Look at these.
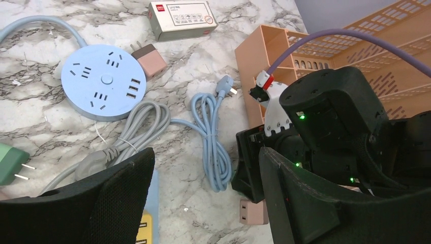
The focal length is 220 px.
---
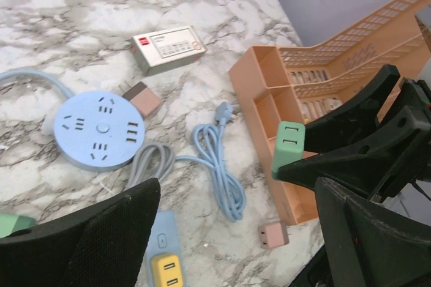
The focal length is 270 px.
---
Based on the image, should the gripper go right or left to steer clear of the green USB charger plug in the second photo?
left

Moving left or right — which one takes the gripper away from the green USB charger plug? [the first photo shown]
right

